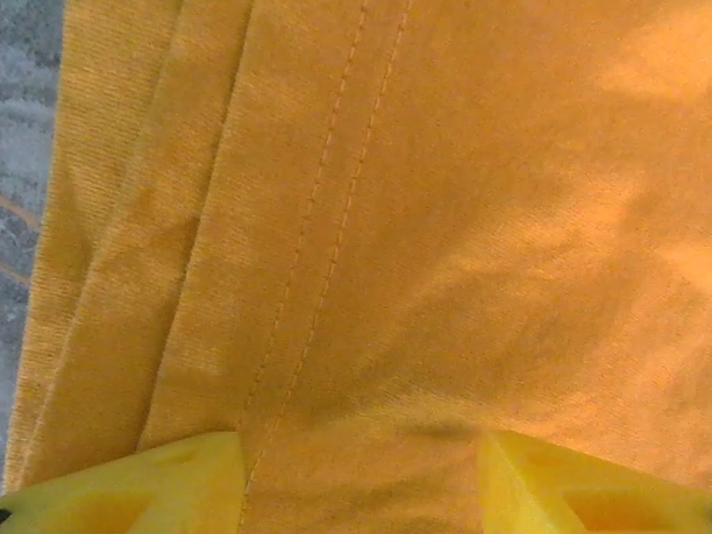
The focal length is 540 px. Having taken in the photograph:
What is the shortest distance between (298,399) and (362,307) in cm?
2.0

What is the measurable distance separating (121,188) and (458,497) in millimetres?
85

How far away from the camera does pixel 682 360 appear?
4.47 inches

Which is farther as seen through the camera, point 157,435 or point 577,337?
point 577,337

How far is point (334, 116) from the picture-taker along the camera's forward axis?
0.084m

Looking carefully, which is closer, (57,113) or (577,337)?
(57,113)

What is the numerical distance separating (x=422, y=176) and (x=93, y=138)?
51 millimetres

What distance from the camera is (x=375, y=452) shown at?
10.0 cm

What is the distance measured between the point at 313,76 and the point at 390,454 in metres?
0.068

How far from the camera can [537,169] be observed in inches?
3.74

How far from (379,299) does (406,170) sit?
0.073 ft

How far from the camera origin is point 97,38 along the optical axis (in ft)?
0.244

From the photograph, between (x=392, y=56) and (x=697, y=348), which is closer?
(x=392, y=56)

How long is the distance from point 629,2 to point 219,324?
3.48 inches

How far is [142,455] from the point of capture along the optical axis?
7.9cm

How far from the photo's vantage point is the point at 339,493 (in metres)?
0.100

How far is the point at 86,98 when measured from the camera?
0.248 ft

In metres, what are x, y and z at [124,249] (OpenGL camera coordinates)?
(-0.035, 0.003, -0.080)

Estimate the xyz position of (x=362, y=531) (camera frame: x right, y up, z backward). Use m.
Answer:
(0.001, -0.051, -0.103)

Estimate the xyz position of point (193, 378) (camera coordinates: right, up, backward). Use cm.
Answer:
(-2.6, -1.8, -8.5)

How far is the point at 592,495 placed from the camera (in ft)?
0.231
